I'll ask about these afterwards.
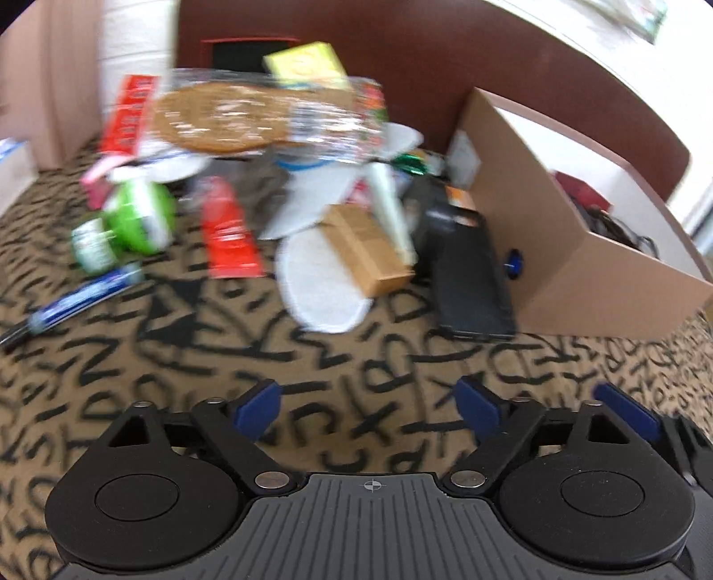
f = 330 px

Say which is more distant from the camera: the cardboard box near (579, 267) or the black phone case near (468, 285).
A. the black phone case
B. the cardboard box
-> A
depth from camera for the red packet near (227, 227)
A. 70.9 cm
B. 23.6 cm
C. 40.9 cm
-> B
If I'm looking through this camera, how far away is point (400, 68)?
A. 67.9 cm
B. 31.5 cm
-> B
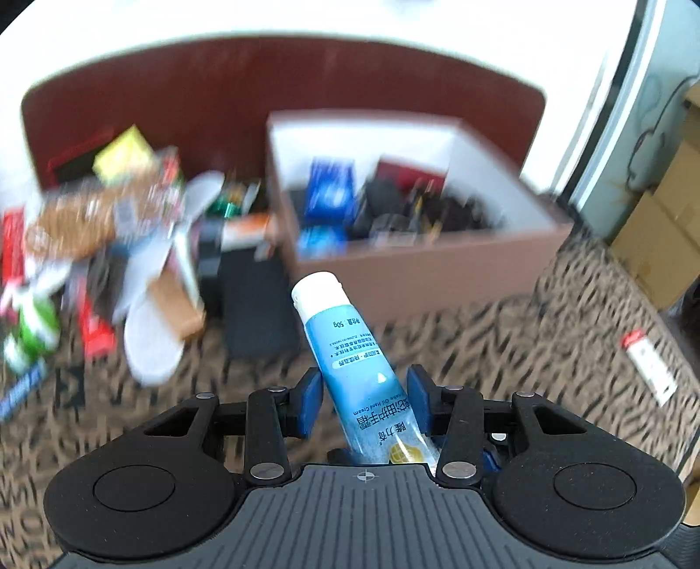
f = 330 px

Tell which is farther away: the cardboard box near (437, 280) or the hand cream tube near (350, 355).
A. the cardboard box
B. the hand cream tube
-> A
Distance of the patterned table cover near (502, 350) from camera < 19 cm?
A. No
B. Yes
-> A
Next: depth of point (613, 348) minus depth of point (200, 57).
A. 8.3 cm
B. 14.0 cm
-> A
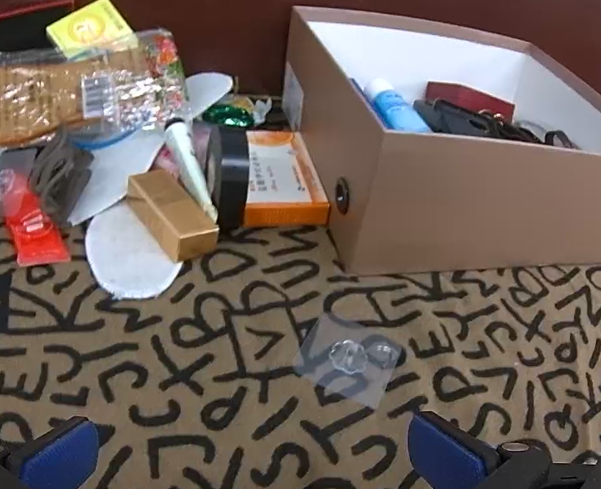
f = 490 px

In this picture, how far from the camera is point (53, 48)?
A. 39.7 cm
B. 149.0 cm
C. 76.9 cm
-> A
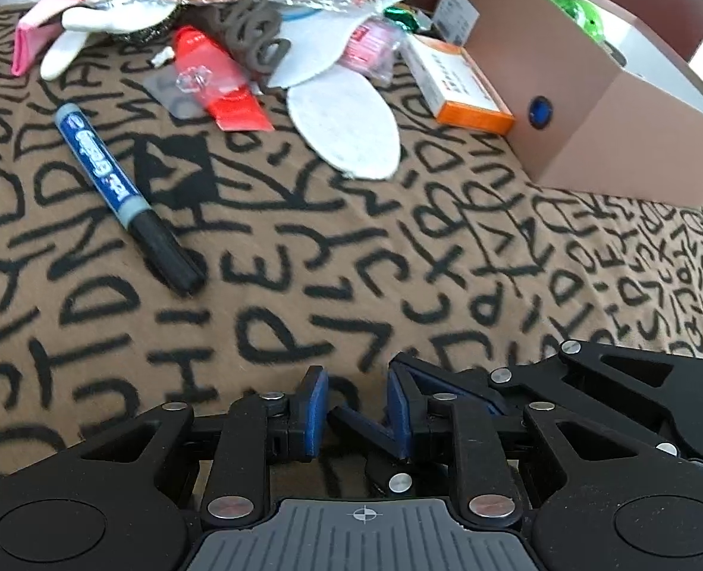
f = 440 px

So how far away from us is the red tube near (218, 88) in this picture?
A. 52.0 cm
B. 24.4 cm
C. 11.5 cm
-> B
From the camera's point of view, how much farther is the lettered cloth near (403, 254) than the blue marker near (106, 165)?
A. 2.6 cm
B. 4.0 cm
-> B
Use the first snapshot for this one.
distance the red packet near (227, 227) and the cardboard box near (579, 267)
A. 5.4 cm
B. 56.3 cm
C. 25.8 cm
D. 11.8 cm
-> C
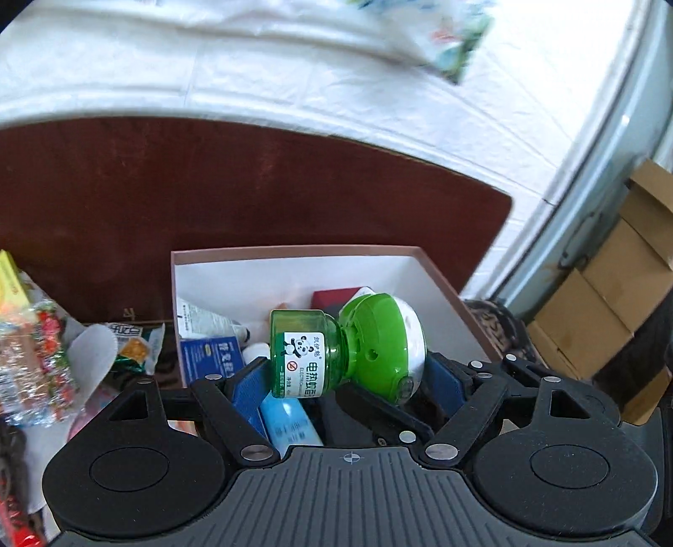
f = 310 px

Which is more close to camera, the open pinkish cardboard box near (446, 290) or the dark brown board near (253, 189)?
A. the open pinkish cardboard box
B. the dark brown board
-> B
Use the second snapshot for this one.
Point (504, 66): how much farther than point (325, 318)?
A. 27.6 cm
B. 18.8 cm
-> A
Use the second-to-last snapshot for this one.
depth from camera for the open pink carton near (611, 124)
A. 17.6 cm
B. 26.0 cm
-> B
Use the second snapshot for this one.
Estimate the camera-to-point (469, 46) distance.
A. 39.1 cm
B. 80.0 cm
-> A
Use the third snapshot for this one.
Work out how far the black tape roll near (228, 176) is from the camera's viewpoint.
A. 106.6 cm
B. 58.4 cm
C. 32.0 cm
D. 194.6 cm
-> C
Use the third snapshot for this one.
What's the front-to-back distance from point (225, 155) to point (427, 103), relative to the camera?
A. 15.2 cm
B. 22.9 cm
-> A
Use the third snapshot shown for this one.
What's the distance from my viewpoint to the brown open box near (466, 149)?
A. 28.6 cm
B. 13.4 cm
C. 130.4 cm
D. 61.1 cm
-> A
